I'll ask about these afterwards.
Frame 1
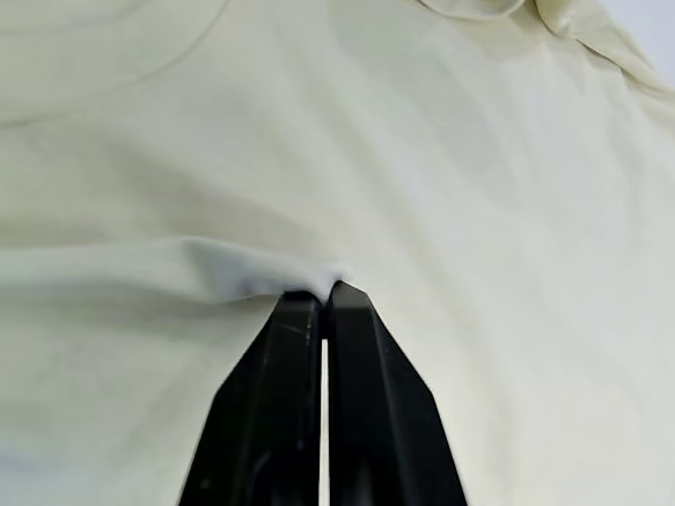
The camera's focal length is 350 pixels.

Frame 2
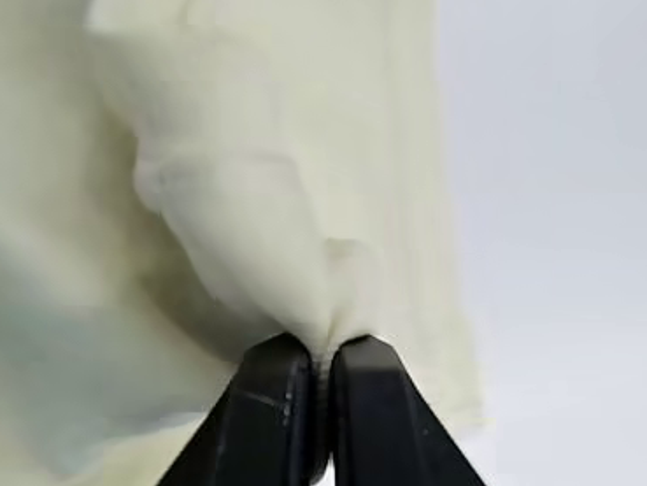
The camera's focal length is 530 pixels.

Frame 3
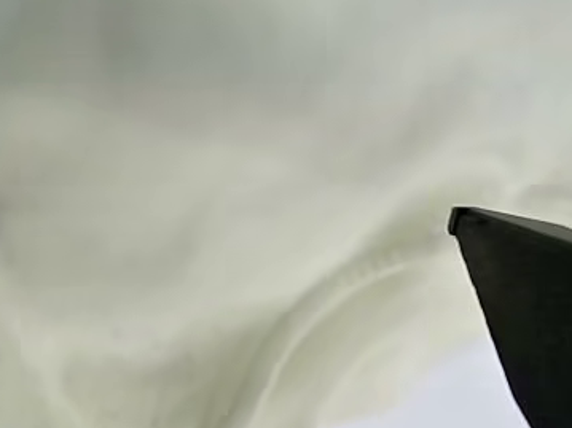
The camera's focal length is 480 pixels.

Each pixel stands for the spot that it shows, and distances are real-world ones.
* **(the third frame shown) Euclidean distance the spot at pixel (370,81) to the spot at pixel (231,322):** 0.07 m
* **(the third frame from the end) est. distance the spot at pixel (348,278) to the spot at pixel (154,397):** 0.07 m
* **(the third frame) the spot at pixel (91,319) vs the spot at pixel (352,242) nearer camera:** the spot at pixel (91,319)
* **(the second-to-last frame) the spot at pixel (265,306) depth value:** 0.08 m
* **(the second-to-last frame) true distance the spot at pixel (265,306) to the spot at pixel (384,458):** 0.03 m
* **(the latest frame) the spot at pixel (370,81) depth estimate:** 0.11 m
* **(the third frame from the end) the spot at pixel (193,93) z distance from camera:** 0.11 m
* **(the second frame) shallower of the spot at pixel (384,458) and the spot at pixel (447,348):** the spot at pixel (384,458)
